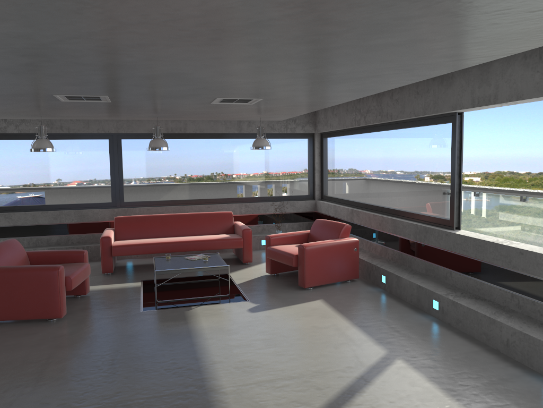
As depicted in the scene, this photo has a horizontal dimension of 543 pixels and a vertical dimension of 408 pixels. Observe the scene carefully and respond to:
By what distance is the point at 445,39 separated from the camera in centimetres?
293

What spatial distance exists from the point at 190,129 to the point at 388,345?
6.35 meters

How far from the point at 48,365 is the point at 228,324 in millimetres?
1924

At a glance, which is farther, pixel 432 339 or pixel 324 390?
pixel 432 339

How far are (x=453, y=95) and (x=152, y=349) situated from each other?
453 cm

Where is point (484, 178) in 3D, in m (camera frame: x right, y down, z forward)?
(9.15, -1.08, 20.22)

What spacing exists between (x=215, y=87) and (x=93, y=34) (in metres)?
2.11

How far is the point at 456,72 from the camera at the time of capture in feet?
18.6

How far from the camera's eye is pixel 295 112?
7.58 metres

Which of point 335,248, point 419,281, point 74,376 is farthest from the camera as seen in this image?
point 335,248

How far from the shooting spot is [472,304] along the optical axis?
5149mm

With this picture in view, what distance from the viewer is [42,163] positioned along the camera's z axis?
359 inches

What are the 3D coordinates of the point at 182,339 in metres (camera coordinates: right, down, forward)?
(-0.95, 1.45, 5.05)

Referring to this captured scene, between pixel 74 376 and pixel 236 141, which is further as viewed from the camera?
pixel 236 141

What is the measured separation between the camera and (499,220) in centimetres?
846

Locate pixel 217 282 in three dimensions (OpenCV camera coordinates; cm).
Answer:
(-84, 123, 735)

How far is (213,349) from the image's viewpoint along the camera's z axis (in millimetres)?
4782

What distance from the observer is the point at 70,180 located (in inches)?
365

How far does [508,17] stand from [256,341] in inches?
147

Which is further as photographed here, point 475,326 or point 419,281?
point 419,281

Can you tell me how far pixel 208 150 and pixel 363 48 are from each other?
7079mm

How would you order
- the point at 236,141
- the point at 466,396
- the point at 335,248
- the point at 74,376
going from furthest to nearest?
1. the point at 236,141
2. the point at 335,248
3. the point at 74,376
4. the point at 466,396

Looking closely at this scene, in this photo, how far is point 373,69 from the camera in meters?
3.89
